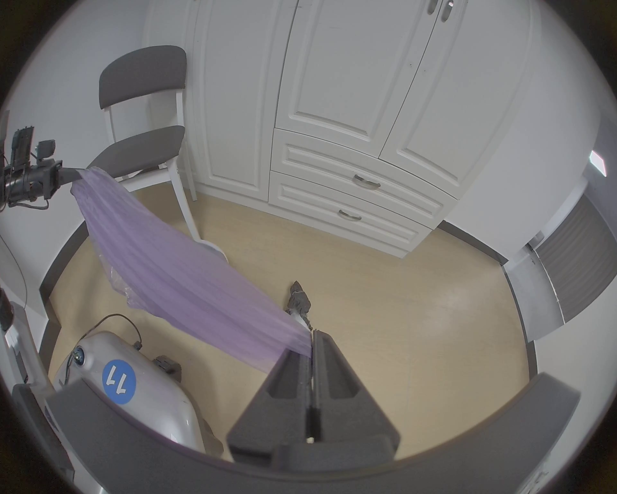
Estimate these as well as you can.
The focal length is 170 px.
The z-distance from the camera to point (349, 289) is 0.70 metres.
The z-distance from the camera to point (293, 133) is 0.54 metres.
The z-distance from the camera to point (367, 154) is 0.54 metres.
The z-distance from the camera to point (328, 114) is 0.47 metres.
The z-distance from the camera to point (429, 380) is 0.49 metres.
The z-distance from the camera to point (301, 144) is 0.57 metres.
